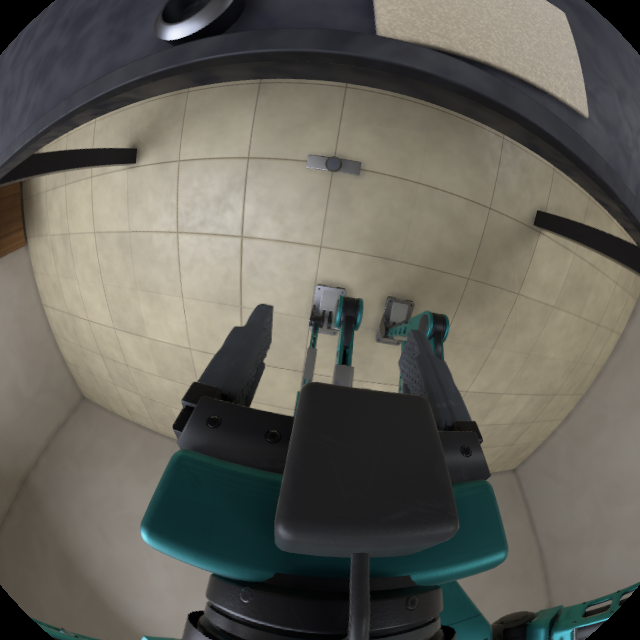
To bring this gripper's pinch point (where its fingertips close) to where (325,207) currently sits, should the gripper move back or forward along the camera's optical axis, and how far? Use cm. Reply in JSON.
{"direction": "forward", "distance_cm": 64.5}

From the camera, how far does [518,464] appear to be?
1686mm

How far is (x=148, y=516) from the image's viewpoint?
35 mm

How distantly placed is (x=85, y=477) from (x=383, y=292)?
2.573 metres

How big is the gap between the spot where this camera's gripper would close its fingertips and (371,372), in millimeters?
1043

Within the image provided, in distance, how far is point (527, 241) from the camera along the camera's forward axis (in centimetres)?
75.7

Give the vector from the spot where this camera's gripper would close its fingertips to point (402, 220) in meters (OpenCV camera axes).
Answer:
(0.277, -0.359, 0.642)

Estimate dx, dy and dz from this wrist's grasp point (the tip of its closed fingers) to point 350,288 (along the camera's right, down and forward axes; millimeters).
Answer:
(104, -130, 789)

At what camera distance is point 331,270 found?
91.7 centimetres

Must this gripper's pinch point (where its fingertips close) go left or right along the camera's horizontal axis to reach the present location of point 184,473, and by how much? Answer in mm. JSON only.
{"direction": "left", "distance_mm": 46}

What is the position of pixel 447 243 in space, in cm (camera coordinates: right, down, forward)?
(47.4, -28.4, 81.9)

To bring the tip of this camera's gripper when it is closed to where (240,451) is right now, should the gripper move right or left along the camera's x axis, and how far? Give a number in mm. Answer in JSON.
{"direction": "left", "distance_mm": 33}

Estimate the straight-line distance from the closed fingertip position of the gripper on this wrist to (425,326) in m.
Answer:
0.431

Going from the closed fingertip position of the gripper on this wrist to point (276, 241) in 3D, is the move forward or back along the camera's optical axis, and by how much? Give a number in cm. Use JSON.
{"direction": "forward", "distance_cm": 71.9}

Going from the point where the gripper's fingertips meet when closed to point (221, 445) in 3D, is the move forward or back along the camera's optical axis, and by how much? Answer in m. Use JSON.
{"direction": "back", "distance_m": 0.100}

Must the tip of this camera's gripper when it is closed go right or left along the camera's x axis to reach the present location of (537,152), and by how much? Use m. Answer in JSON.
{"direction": "right", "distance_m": 0.165}

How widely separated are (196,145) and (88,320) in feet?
4.479

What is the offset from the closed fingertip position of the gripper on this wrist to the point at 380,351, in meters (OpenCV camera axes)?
(0.255, 0.130, 0.924)

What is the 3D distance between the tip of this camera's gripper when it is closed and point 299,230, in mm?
772

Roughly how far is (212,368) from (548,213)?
1151mm
